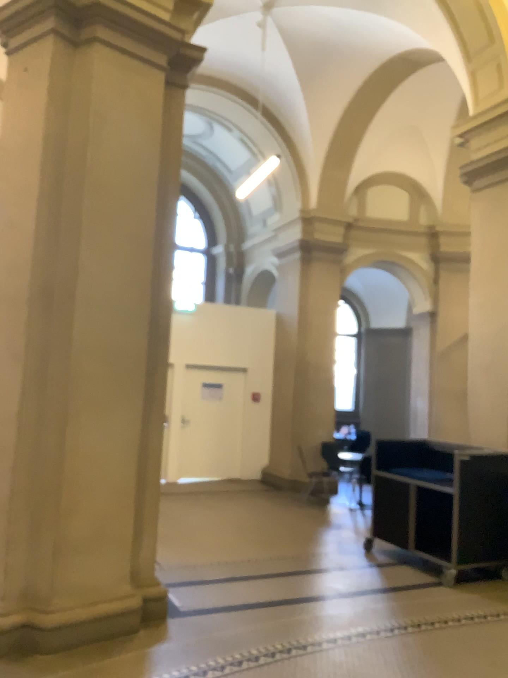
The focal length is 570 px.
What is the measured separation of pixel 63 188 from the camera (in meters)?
3.78

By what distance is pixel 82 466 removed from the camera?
3.72 m

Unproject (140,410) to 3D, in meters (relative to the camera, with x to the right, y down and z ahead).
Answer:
(-0.79, 0.55, 4.00)

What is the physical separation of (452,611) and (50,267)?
388 cm

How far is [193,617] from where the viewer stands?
401 centimetres

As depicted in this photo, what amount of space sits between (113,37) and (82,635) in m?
3.94

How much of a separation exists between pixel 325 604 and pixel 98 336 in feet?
8.70

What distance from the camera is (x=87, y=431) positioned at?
3762mm

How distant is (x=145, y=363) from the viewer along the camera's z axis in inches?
158

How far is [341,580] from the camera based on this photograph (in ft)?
16.0

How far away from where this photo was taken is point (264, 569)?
16.3 feet

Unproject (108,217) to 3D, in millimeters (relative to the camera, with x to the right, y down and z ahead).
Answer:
(-989, -782, 3908)

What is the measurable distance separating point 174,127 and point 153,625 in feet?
11.7

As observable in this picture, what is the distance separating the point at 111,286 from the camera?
3908 millimetres

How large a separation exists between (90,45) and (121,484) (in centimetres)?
300

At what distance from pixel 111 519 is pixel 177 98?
3.15 m

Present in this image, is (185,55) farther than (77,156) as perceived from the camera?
Yes

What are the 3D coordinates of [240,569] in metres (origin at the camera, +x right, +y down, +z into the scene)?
(-0.10, 2.05, 4.92)

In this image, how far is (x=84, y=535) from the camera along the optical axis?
12.2ft
